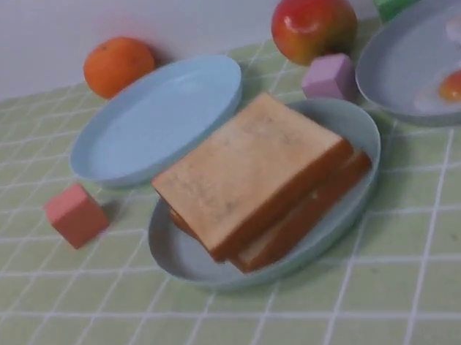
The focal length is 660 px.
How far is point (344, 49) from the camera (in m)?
0.601
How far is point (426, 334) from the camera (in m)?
0.351
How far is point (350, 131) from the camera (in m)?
0.511
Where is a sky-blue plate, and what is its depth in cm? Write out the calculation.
Location: (170, 109)
Opposite edges: (80, 176), (236, 62)
Apparent size = √((236 − 80)² + (176 − 62)²) = 193 px
True size ≈ 18.7 cm
Distance from the camera = focal length × true size / apparent size = 660 × 18.7 / 193 = 63.9 cm
